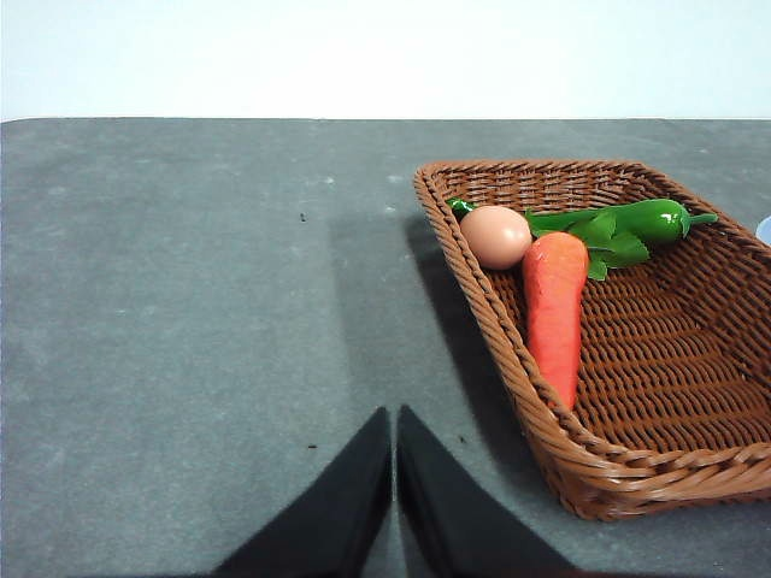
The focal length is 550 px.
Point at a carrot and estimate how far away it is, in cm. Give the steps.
Pixel: (555, 265)
Endpoints: (527, 317), (580, 322)
Apparent size = sqrt((580 - 527)^2 + (322 - 317)^2) = 53 px
Real size ≈ 2.9 cm
Distance from the camera = focal length * real size / apparent size = 550 * 2.9 / 53 = 30.1 cm
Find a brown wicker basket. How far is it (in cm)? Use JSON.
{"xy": [667, 428], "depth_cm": 26.8}
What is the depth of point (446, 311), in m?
0.360
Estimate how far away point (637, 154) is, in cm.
64.7
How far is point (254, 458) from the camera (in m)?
0.253
